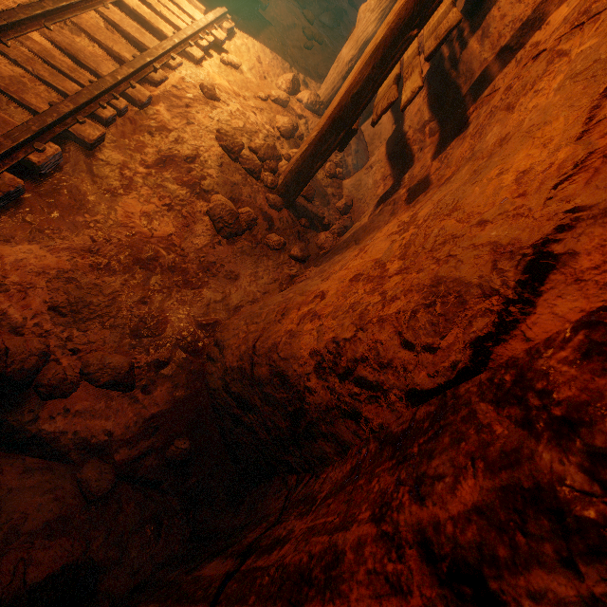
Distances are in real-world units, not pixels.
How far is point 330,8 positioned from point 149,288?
8330mm

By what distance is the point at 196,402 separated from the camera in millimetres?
1959

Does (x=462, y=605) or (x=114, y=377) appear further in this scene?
(x=114, y=377)

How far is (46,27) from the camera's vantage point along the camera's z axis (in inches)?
101

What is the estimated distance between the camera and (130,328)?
1993 millimetres

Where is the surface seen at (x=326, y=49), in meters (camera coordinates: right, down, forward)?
(0.47, -5.08, 6.08)

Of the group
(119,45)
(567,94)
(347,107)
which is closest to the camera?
(567,94)

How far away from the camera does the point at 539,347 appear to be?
71 cm

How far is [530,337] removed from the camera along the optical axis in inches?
29.2

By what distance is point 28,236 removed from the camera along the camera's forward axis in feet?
6.45

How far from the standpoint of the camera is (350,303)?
5.06ft

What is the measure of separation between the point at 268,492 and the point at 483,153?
225 cm

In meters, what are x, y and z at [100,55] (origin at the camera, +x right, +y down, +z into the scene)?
(-1.91, -2.33, 2.86)

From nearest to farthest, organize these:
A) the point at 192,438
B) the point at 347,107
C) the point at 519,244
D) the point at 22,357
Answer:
the point at 519,244 → the point at 22,357 → the point at 192,438 → the point at 347,107

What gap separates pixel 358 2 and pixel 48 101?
1029 centimetres

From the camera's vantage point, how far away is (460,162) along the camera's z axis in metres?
1.94

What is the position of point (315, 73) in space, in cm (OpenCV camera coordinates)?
(22, -418, 552)

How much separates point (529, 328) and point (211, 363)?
178cm

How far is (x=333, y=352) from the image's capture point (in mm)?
1354

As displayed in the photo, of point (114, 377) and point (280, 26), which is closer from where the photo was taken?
point (114, 377)

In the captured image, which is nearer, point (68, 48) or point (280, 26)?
point (68, 48)

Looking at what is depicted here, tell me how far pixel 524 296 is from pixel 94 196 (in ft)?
9.21

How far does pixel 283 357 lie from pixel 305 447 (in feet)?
1.49
